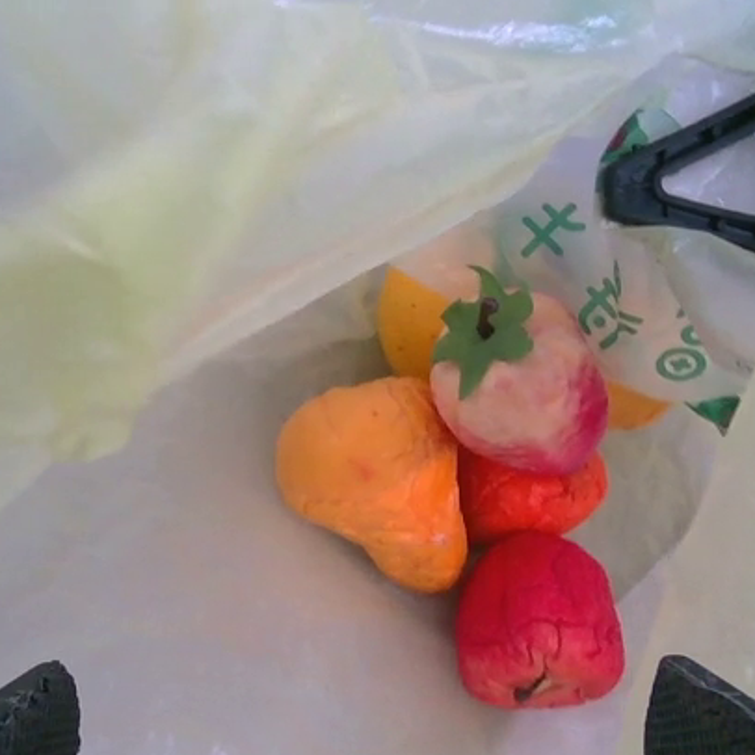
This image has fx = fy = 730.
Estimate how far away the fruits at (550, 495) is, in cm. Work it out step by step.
Physical span ≈ 5.7 cm
Edge pixels: (462, 495), (605, 495)
Span in the image = 605 − 462 = 143 px
Depth = focal length × physical span ÷ span in the image = 730 × 5.7 ÷ 143 = 29.1 cm
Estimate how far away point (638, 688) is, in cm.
30.0
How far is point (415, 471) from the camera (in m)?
0.26
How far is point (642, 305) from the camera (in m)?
0.23
